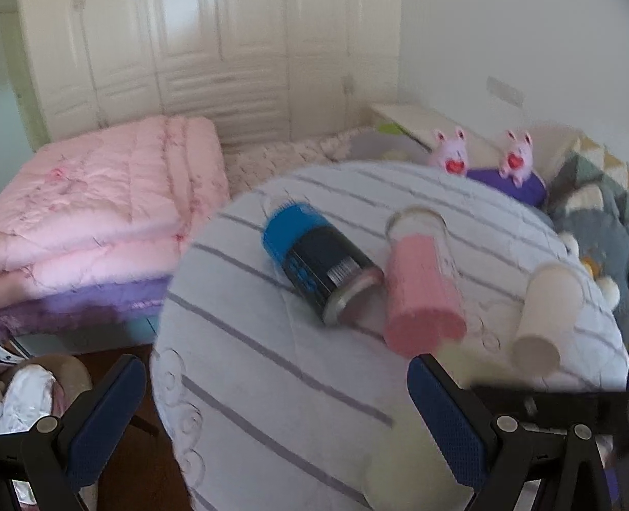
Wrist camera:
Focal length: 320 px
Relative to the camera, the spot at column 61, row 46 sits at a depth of forty-two inches.
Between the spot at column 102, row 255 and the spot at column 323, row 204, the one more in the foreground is the spot at column 323, row 204.
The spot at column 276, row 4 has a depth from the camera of fifty-five inches.
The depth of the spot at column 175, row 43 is fifty-four inches.
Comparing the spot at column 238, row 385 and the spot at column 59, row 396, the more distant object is the spot at column 59, row 396.
